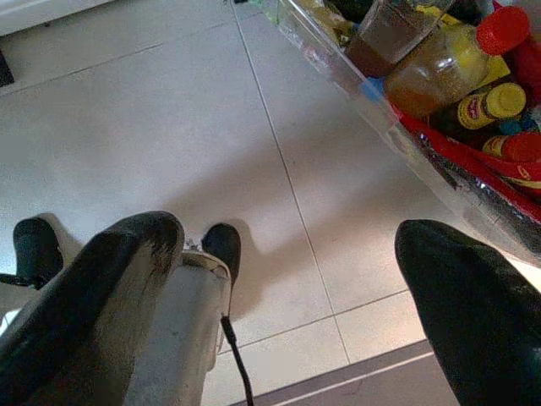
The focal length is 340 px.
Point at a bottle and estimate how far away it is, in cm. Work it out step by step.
Pixel: (521, 147)
Opposite edges: (511, 135), (511, 161)
Apparent size = 161 - 135 = 26 px
Physical size ~ 2.3 cm
Depth = focal length * physical size / apparent size = 340 * 2.3 / 26 = 30.1 cm
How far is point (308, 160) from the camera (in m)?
0.633
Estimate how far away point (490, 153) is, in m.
0.325
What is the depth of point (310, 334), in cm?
66.2
